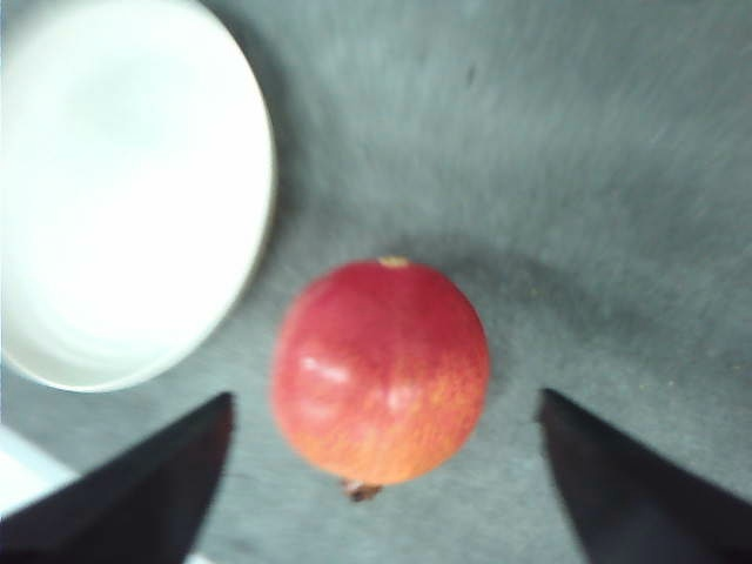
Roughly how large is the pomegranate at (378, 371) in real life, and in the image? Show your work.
True size ≈ 7.6 cm
Opposite edges: (277, 422), (480, 321)
Apparent size = √((480 − 277)² + (422 − 321)²) = 227 px
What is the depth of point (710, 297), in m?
0.196
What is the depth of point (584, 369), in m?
0.208
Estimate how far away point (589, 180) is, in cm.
21.0
